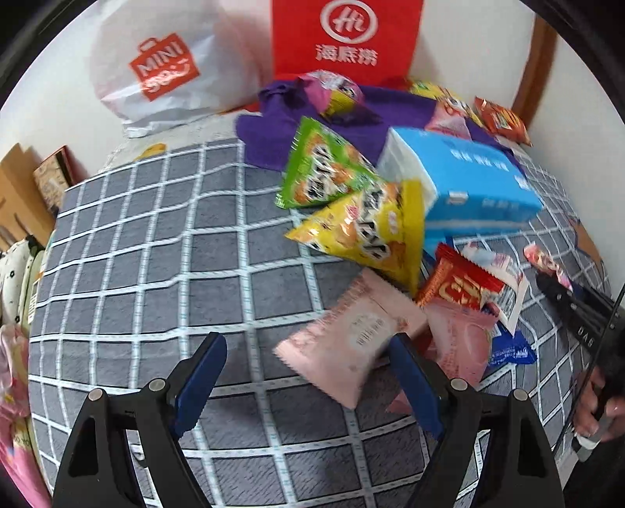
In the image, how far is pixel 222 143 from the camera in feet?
0.744

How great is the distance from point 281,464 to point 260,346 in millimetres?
70

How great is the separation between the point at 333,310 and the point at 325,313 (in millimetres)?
11

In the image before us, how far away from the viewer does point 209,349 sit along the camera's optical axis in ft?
0.303

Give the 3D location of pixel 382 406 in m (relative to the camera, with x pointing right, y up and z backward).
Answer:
(0.040, -0.074, -0.112)

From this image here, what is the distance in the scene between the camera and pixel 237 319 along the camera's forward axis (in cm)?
14.0

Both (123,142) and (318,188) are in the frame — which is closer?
(318,188)

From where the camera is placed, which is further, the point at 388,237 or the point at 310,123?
the point at 310,123

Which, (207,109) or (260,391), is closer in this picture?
(260,391)

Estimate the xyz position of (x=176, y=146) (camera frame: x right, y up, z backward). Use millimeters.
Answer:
(-172, 163, -247)

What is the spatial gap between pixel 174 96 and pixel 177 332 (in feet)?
1.078

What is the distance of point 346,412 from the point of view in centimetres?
11.1

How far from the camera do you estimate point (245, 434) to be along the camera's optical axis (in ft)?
0.345

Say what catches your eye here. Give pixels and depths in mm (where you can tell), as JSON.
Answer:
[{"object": "orange logo", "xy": [164, 70]}, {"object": "red foil wrapper", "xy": [457, 285], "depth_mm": 128}, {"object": "pale pink flat snack packet", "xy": [351, 335], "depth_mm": 121}, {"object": "yellow triangular crisp bag", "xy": [371, 231], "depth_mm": 128}, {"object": "green crisp bag", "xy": [324, 172], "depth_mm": 159}]

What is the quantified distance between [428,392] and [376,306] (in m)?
0.066

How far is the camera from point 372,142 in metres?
0.191

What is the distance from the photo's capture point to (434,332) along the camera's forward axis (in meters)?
0.110

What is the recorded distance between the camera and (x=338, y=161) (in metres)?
0.160
